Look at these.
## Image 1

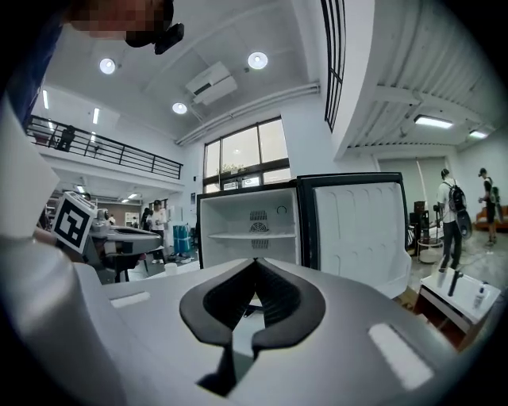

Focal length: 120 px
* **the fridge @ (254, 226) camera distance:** 0.6 m.
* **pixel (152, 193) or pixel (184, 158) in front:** Pixel (152, 193).
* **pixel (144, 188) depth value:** 3.7 m.
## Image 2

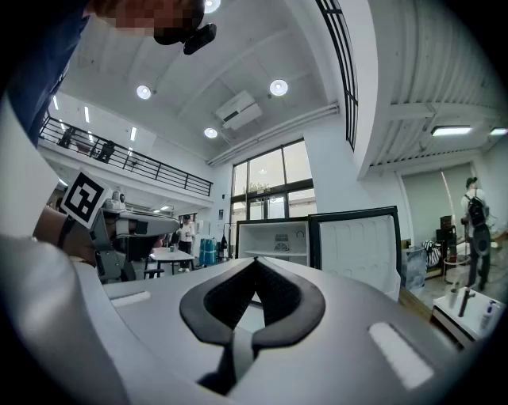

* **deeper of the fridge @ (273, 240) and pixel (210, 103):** Pixel (210, 103).
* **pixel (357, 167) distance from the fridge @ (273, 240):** 3.1 m.
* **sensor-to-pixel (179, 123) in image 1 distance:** 4.3 m.
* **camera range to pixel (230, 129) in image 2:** 4.5 m.
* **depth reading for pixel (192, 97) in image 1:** 3.2 m.
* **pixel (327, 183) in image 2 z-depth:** 2.9 m.
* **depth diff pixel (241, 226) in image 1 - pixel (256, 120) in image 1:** -3.3 m.
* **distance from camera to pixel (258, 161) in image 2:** 5.1 m.
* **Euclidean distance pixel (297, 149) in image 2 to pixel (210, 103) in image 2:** 3.6 m.
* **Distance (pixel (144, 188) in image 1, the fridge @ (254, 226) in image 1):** 5.4 m.
